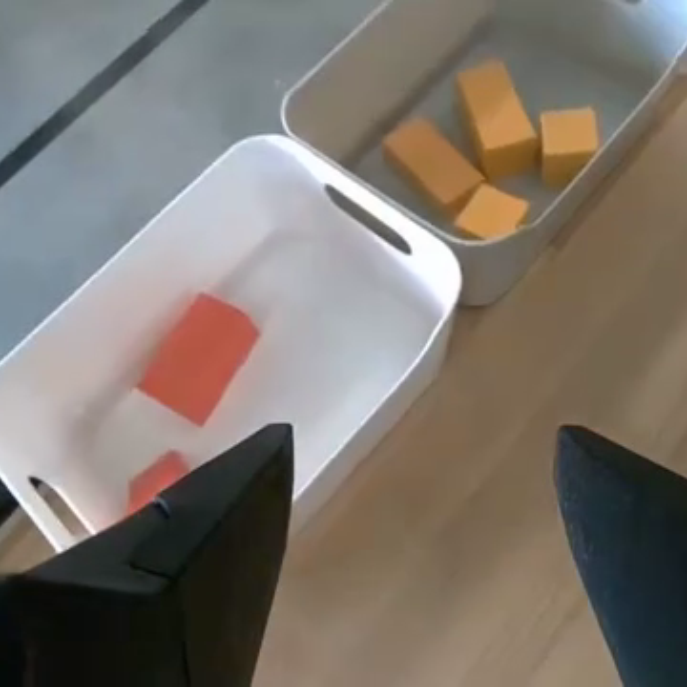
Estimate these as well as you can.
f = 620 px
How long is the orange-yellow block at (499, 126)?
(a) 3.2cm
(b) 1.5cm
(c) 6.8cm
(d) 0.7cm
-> (c)
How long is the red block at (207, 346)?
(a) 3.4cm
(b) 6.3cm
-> (b)
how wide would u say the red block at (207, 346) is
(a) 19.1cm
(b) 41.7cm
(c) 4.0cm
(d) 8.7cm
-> (c)
